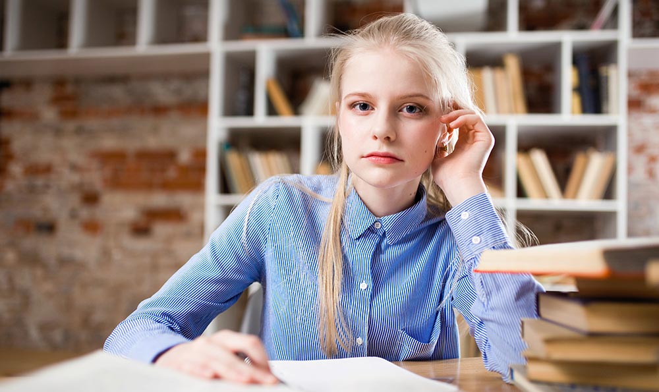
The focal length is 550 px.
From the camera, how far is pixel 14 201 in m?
3.41

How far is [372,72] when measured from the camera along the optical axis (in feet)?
3.52

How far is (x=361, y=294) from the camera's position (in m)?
1.10

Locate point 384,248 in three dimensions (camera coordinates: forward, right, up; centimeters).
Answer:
(114, 11, -11)

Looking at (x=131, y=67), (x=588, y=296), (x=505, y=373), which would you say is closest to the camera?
(x=588, y=296)

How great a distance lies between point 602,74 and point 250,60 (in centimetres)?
173

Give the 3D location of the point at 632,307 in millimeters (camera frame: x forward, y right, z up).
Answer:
(594, 330, -121)

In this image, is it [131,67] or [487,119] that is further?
[131,67]

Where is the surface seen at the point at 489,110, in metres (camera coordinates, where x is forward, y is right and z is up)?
(2.59, 0.76, 0.41)

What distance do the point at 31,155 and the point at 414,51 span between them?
3054 millimetres

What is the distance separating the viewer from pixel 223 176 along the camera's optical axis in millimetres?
2791

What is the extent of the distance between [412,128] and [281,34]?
6.37ft

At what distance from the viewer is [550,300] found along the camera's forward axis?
700 mm

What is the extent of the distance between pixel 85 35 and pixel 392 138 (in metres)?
2.56

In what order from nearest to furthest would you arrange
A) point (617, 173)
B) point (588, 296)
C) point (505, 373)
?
point (588, 296), point (505, 373), point (617, 173)

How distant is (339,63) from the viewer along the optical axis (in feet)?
4.21

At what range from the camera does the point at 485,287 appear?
0.93 m

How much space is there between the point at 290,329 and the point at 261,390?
567mm

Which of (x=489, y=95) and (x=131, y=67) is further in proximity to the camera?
(x=131, y=67)

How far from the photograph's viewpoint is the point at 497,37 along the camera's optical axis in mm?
2566

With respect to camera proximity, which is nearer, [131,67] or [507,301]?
[507,301]

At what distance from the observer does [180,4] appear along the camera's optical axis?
327cm

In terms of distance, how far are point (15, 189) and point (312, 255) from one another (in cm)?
297
